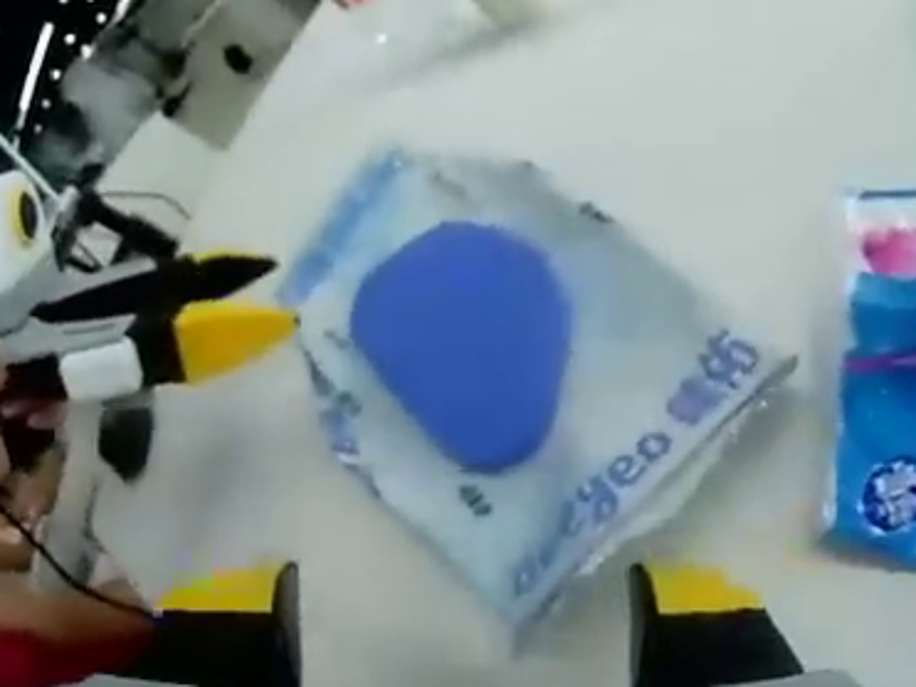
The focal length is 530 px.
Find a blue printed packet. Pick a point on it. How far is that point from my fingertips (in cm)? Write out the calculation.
Where the fingertips would meet: at (504, 554), depth ≈ 12.8 cm
Blue printed packet: at (665, 376), depth ≈ 13.6 cm
Ahead = object depth − fingertip depth = 13.6 − 12.8 = 0.8 cm
Right of the fingertips ≈ 4.5 cm
Down from the fingertips ≈ -4.5 cm
Straight-line distance = √(ahead² + right² + down²) = √(0.8² + 4.5² + (-4.5)²) = 6.4 cm
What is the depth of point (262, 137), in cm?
47.3
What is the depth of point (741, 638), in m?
0.07
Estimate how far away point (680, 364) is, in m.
0.13
